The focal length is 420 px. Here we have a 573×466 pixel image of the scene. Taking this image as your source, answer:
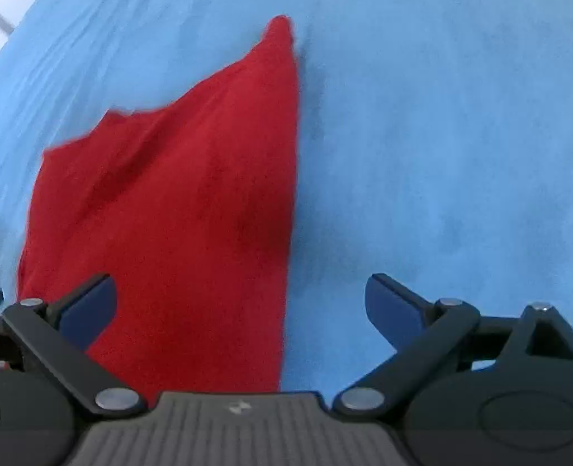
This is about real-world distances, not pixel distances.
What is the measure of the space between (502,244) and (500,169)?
5.0cm

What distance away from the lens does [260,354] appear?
214 mm

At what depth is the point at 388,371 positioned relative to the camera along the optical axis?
0.071 meters

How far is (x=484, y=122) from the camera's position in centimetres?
25.4

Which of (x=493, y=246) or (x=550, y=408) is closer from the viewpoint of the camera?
(x=550, y=408)

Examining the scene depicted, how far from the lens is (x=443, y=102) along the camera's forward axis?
275 millimetres

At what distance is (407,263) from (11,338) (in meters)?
0.210

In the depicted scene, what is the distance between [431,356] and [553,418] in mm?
28

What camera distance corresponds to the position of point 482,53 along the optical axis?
0.905ft

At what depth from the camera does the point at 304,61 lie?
13.87 inches

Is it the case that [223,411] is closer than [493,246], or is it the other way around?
[223,411]

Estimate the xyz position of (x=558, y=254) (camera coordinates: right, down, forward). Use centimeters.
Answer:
(15.4, 1.6, 19.8)

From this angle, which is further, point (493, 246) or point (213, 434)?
point (493, 246)

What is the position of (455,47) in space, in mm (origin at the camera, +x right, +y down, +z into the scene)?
(139, -143, 290)

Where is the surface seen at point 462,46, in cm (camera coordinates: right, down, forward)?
(14.4, -14.3, 28.7)

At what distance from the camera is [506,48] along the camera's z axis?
26.8cm

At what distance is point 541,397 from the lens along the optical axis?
2.25 inches

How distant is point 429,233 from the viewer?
241mm

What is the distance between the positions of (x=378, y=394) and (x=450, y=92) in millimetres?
267

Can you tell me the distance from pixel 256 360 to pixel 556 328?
6.31 inches

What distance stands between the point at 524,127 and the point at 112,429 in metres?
0.280
